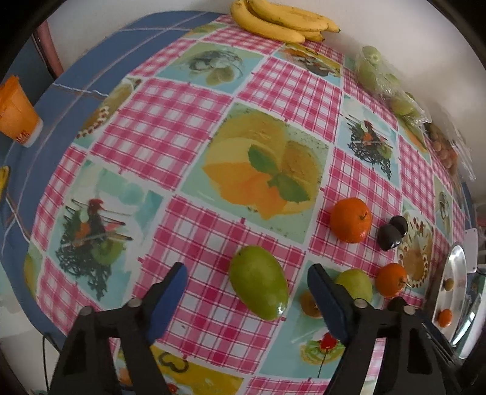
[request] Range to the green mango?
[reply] 11 centimetres
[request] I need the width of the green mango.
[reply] 3 centimetres
